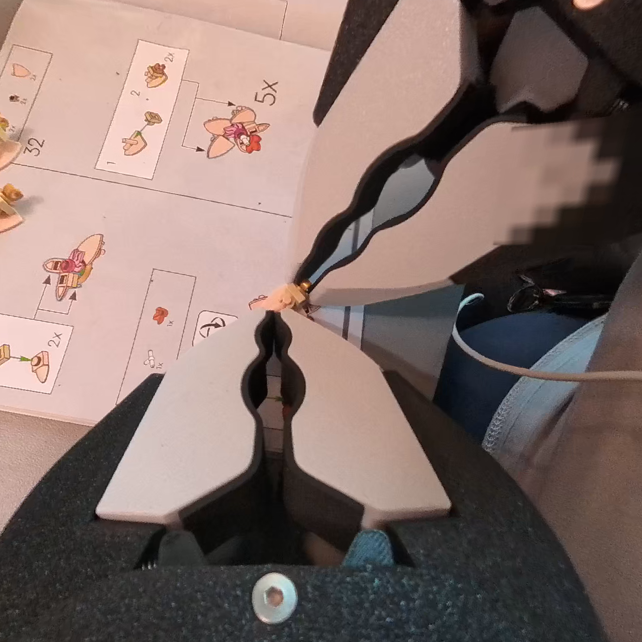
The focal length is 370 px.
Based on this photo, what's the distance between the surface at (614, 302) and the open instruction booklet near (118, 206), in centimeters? approx. 20cm
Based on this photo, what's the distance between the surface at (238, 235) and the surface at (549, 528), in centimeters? approx. 14cm
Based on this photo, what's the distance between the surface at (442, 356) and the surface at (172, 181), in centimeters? approx. 14cm
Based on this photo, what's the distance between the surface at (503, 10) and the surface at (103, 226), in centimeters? approx. 14cm
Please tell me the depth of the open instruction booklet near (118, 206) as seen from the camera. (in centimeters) approx. 15cm
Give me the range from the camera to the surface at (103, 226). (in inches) approx. 6in
